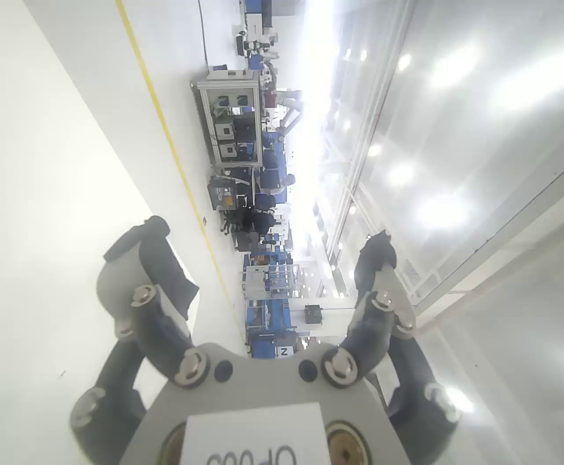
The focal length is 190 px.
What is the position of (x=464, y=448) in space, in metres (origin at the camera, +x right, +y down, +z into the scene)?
(3.684, 4.145, 3.748)

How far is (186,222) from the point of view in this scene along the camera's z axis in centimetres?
232.3

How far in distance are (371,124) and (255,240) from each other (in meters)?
4.835

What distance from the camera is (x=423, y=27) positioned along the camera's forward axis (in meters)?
4.180

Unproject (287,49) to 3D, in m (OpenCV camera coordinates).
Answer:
(0.433, -4.971, 5.385)

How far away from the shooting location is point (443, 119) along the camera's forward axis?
4042 millimetres

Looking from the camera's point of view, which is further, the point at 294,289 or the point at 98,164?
the point at 294,289

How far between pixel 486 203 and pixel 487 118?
4.708 feet

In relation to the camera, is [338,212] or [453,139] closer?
[453,139]

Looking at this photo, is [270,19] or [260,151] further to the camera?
[270,19]

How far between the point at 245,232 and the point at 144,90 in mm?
3195

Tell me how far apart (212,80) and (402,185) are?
5122 millimetres

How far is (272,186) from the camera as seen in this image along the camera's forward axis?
3425 millimetres

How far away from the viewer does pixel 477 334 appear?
12.824ft

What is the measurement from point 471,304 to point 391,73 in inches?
226.13

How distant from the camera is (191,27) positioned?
262.8 centimetres

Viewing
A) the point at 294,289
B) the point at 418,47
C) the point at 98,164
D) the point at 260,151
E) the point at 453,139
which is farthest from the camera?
the point at 294,289

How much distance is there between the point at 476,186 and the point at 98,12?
18.033ft

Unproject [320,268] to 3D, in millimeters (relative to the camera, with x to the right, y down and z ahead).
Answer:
(1957, 1516, 7847)

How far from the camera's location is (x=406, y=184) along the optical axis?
16.960 ft

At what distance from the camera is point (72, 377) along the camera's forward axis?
12.85 inches

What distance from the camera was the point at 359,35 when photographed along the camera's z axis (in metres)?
5.274

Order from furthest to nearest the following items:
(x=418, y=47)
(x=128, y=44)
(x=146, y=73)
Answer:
(x=418, y=47)
(x=146, y=73)
(x=128, y=44)
